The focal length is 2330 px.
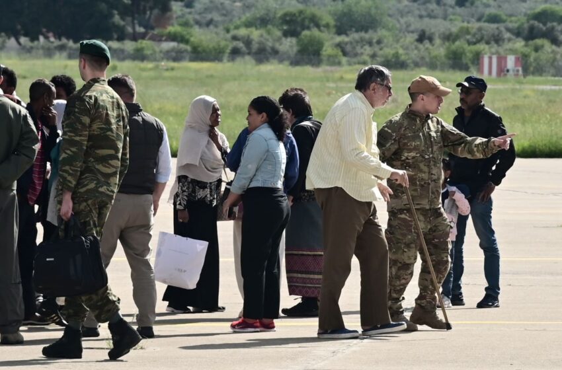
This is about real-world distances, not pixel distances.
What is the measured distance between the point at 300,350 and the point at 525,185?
27263 mm

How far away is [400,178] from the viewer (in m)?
15.5

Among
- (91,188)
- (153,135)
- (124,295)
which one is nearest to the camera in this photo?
(91,188)

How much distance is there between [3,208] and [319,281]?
15.1ft

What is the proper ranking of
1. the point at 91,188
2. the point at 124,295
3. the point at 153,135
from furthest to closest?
the point at 124,295 → the point at 153,135 → the point at 91,188

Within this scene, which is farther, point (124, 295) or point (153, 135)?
point (124, 295)

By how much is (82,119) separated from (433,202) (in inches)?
152

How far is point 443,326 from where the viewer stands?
56.6ft

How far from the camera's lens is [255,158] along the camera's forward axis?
55.5ft

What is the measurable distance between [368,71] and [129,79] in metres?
1.88

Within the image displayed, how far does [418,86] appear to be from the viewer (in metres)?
16.9

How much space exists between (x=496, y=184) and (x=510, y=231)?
9.72 metres

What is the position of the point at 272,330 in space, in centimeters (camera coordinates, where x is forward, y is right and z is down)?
(1752, -6, 109)

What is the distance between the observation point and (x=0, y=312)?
50.5 ft

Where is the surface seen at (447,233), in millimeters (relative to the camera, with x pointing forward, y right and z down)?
(17203, 1225, 358)

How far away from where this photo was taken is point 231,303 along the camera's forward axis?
20.3 m

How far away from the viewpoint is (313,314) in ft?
63.5

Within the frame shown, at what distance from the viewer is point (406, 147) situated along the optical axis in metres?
17.0

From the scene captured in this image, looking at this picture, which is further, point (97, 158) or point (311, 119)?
point (311, 119)

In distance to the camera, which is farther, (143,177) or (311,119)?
(311,119)

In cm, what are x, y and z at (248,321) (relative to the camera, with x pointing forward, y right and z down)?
(1714, -24, 100)

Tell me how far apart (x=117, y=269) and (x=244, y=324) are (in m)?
6.31

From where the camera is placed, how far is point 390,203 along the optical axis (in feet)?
55.8
